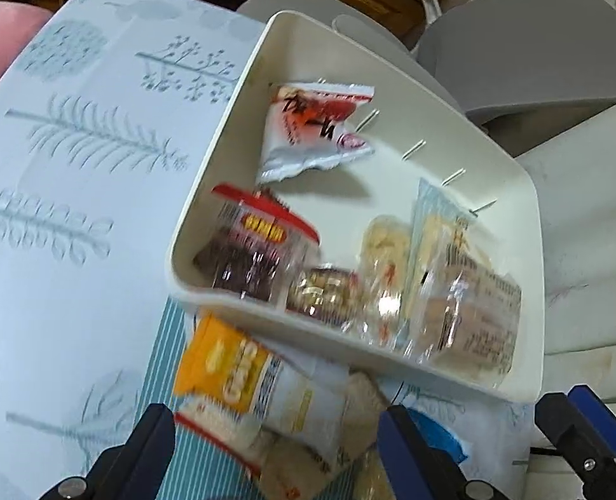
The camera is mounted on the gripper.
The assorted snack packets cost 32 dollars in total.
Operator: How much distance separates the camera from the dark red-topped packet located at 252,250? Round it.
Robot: From the viewpoint of this photo, the dark red-topped packet located at 252,250 is 0.27m away.
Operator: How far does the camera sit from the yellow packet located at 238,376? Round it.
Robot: The yellow packet located at 238,376 lies at roughly 0.22m from the camera.
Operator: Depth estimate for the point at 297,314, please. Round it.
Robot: In camera coordinates, the point at 297,314 has a depth of 0.28m.
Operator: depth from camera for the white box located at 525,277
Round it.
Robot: The distance from the camera to the white box located at 525,277 is 0.35m.
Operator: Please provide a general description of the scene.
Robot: A pale plastic container holding several packaged items rests on a table covered with a leaf-patterned cloth. More packets lie on the table beside it, and dark gripper parts are visible at the lower edge of the view. Grey seating appears in the background.
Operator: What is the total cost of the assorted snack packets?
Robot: The total cost is 32 dollars.
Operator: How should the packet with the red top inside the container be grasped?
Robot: Gently, without crushing its contents.
